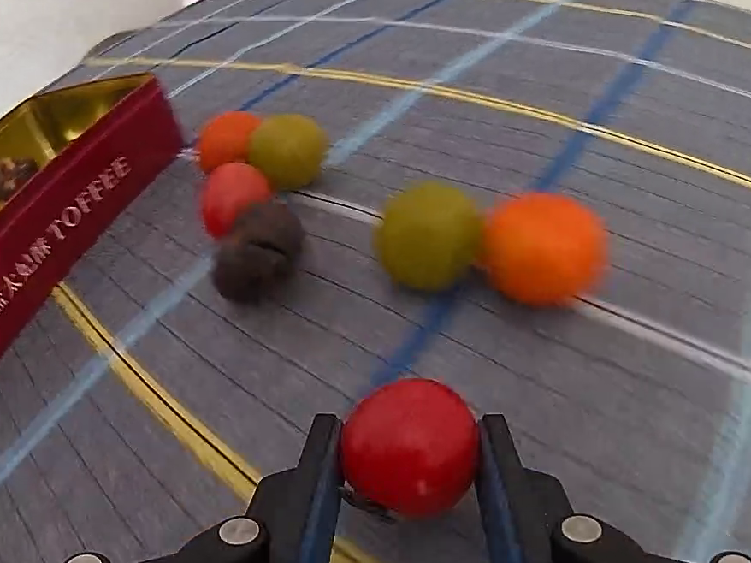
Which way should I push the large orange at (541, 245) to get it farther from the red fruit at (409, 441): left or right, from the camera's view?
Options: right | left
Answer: right
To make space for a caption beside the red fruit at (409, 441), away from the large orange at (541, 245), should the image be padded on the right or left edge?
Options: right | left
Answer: left
